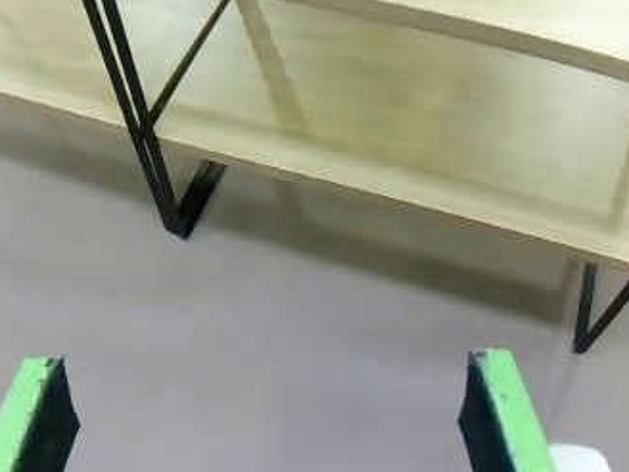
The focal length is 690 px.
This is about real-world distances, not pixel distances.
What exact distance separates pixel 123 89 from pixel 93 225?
0.758ft

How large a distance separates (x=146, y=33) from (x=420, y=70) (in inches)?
9.79

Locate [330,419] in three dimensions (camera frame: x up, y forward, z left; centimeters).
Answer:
(-15.7, 58.1, -1.5)

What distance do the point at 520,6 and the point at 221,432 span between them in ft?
1.364

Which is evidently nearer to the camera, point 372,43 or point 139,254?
point 372,43

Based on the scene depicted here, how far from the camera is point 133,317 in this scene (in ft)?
2.071

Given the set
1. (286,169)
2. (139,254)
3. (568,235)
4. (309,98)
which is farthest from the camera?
(139,254)

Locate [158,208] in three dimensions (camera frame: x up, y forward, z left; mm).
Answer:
(25, 638, 146)

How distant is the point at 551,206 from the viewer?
493 mm

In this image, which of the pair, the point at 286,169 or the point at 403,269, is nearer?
the point at 286,169

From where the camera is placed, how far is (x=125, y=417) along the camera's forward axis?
1.914ft

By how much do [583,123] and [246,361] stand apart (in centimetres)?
35.2

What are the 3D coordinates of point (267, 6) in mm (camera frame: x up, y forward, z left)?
(211, 614, 42)

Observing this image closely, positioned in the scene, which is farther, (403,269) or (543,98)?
(403,269)

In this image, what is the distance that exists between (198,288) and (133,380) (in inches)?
4.20

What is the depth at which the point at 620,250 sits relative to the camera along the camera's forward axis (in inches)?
18.62

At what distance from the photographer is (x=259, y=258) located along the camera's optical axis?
66.0 cm

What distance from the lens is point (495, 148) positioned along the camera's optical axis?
0.520 metres

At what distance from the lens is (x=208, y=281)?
2.129ft

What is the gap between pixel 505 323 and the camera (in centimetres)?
61.9

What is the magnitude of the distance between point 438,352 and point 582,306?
147 millimetres

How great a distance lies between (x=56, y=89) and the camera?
22.33 inches

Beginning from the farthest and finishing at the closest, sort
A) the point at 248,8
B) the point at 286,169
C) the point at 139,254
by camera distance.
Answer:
the point at 139,254
the point at 248,8
the point at 286,169
